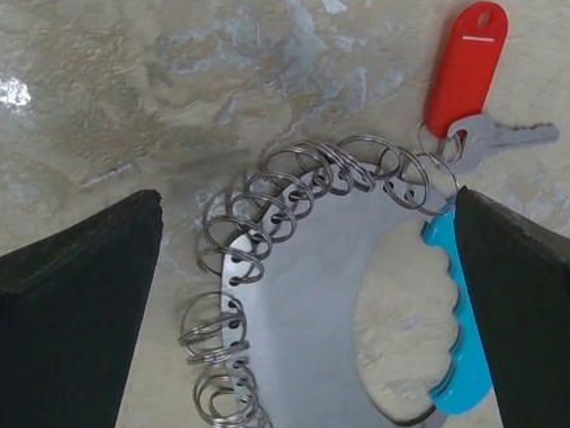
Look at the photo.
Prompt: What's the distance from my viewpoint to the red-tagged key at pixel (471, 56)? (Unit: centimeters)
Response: 17.0 cm

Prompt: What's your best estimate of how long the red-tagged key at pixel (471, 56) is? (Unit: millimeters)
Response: 47 mm

